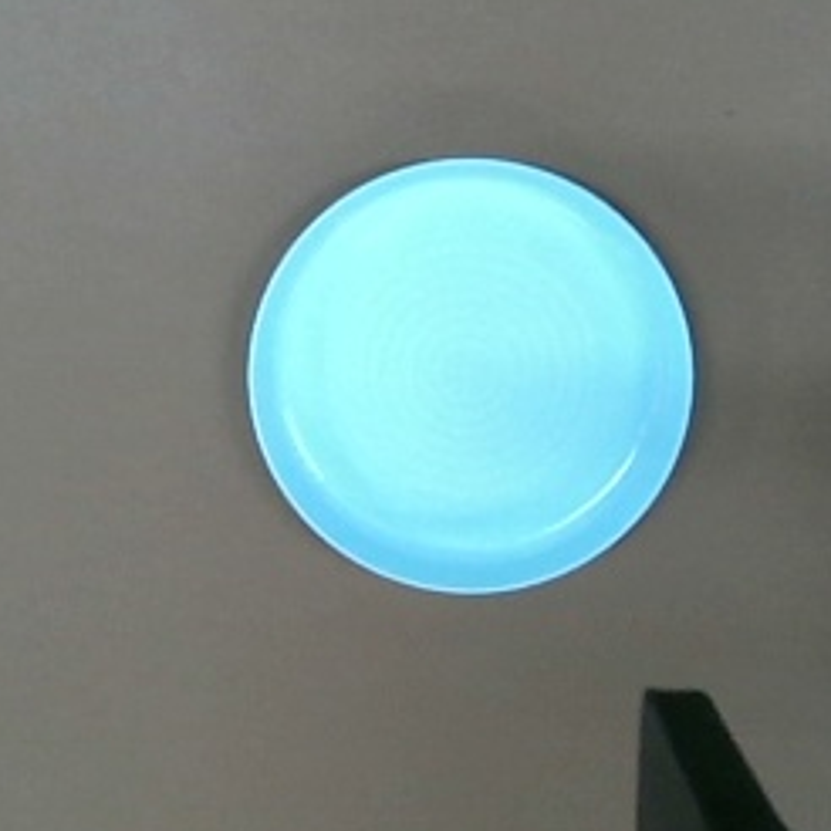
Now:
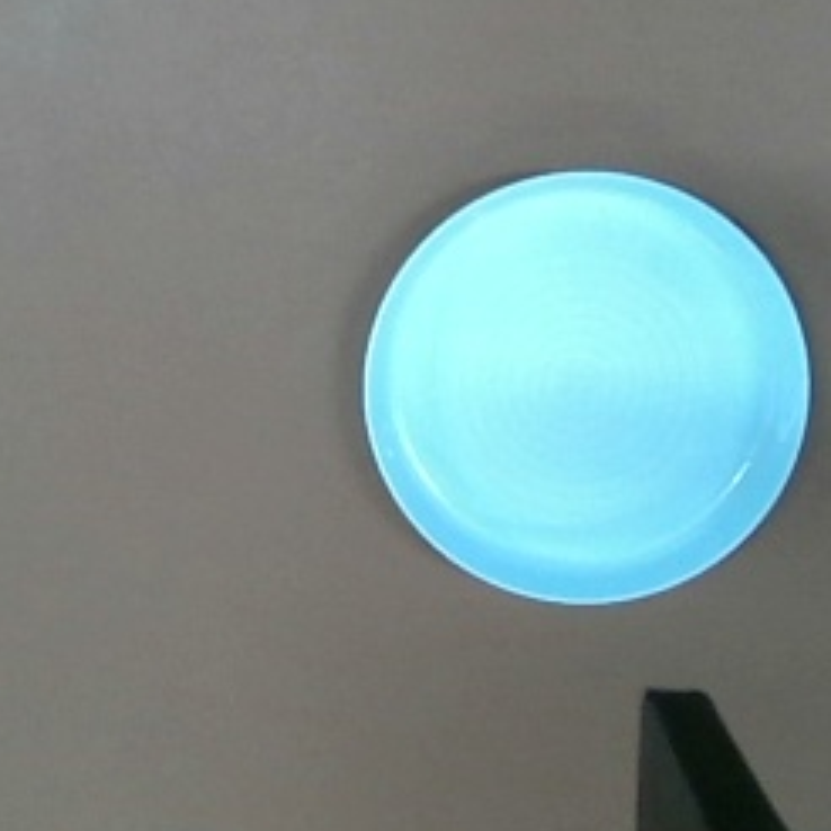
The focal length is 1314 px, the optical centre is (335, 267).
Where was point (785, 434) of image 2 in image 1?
[672, 413]
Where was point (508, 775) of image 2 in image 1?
[420, 768]
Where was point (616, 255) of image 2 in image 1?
[495, 241]
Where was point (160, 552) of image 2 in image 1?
[61, 561]
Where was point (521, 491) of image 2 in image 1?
[415, 483]
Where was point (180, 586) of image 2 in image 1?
[83, 594]
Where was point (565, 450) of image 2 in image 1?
[457, 440]
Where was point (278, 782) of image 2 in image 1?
[192, 785]
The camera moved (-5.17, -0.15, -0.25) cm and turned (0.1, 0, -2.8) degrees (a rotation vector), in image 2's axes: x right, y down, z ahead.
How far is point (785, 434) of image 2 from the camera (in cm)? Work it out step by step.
In image 1: (672, 413)
Lens distortion: small
Corrected for the turn = (672, 413) rotated by (-0.1, 0, 2.8) degrees = (664, 432)
Shift in x = 664 − 785 = -121 px
Pixels from centre = 664 − 335 = 329 px
Depth = (focal length × move right − pixels from centre × move ahead) / shift = (1314 × (-5.17) − 329 × (-0.25)) / (-121) = (-6793.38 − (-82.25)) / (-121) = -6711.13 / (-121) = 55.5 cm
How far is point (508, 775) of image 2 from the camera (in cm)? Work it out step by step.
In image 1: (420, 768)
Lens distortion: small
Corrected for the turn = (420, 768) rotated by (-0.1, 0, 2.8) degrees = (395, 774)
Shift in x = 395 − 508 = -113 px
Pixels from centre = 395 − 335 = 60 px
Depth = (focal length × move right − pixels from centre × move ahead) / shift = (1314 × (-5.17) − 60 × (-0.25)) / (-113) = (-6793.38 − (-15)) / (-113) = -6778.38 / (-113) = 60.0 cm
